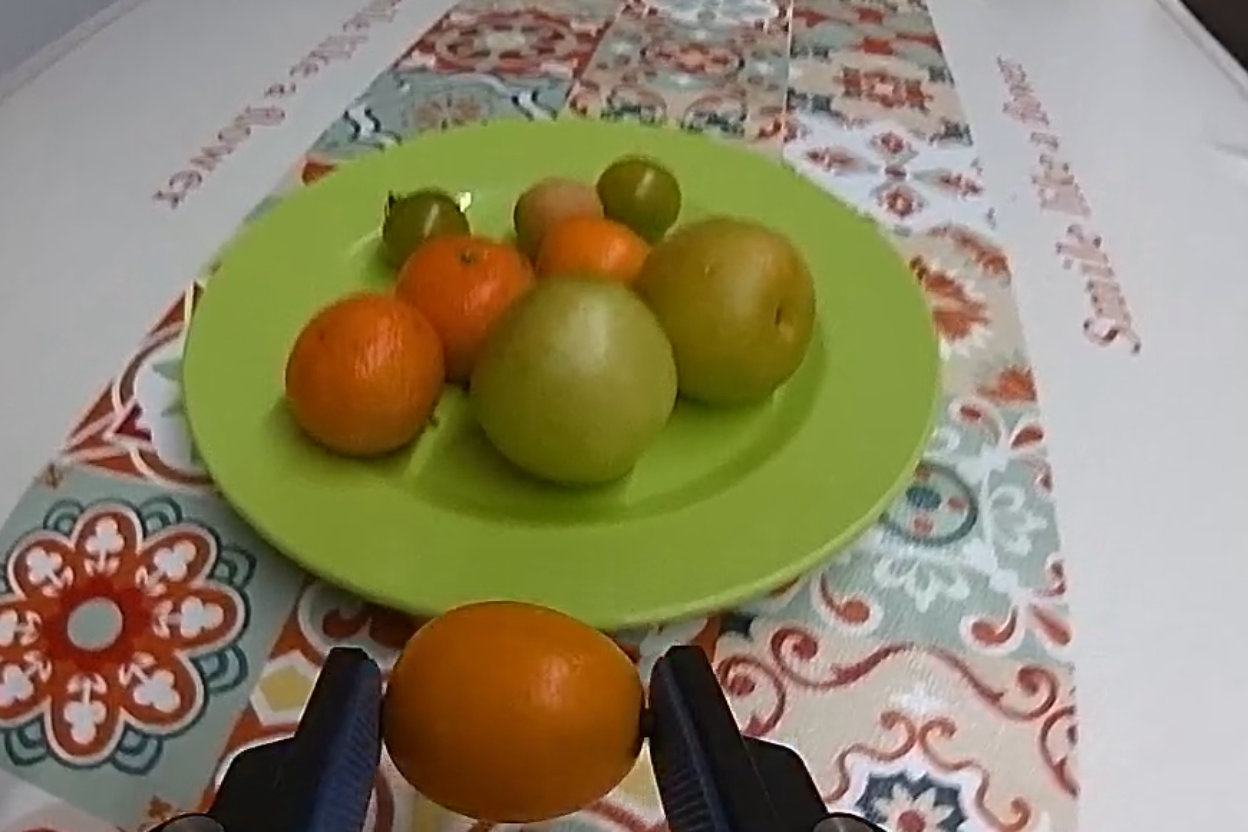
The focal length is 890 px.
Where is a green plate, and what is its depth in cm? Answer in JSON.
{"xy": [760, 491], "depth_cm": 20.7}
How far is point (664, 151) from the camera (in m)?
0.310
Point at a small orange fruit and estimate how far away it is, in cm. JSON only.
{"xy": [458, 284], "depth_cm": 23.0}
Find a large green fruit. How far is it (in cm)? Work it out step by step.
Pixel: (577, 382)
Opposite edges: (510, 461), (640, 302)
Apparent size = √((640 - 510)² + (461 - 302)²) = 205 px
Physical size ≈ 4.7 cm
Distance from the camera = focal length × physical size / apparent size = 890 × 4.7 / 205 = 20.4 cm
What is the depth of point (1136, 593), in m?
0.193
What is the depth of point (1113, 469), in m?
0.222
